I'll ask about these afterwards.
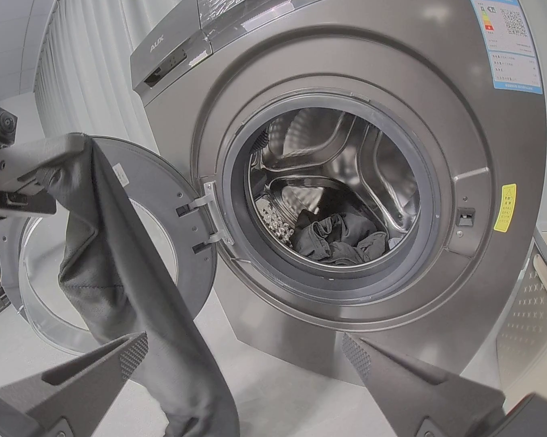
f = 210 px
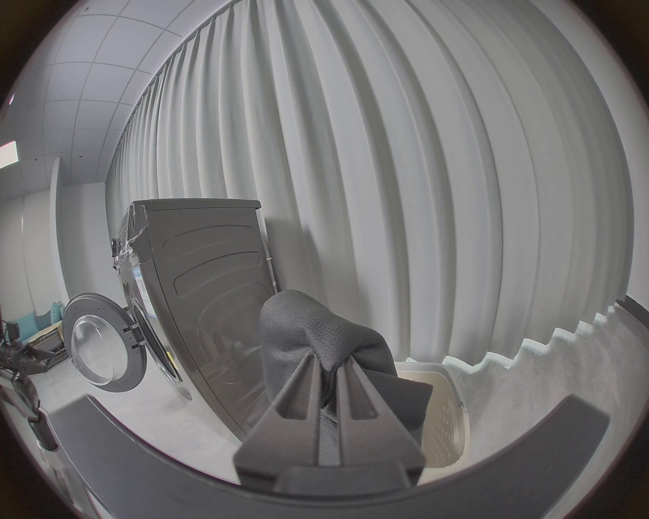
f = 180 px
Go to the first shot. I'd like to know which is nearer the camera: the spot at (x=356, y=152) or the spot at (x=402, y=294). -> the spot at (x=402, y=294)
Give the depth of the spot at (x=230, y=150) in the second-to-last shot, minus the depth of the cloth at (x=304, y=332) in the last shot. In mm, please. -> 213 millimetres
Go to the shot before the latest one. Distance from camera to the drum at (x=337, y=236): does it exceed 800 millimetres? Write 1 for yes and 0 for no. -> 0
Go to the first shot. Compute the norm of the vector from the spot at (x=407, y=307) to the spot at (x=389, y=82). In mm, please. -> 297 millimetres
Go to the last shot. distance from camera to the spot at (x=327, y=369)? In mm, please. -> 76 millimetres
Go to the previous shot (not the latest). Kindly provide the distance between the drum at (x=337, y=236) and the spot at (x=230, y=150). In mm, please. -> 346 millimetres
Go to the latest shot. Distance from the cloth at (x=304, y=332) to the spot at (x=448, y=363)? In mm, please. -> 917 millimetres
